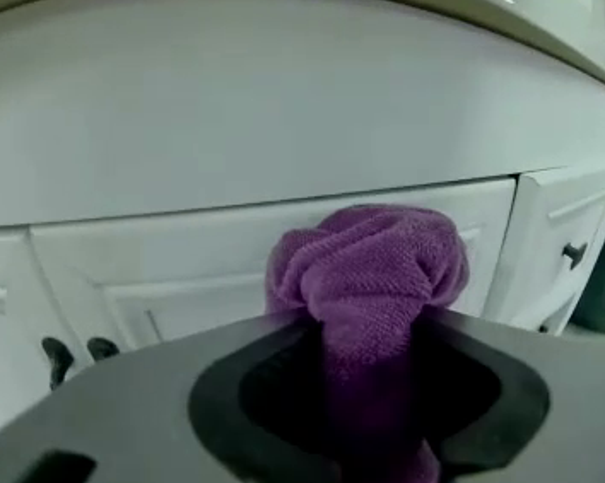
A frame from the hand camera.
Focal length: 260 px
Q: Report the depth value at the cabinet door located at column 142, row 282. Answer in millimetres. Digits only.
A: 117
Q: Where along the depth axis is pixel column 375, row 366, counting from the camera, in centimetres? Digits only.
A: 8.6
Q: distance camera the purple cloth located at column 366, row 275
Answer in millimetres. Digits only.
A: 84
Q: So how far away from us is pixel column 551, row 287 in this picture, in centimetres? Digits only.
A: 22.7
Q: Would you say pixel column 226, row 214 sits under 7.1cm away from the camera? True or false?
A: false
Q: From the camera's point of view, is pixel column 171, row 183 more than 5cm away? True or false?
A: true
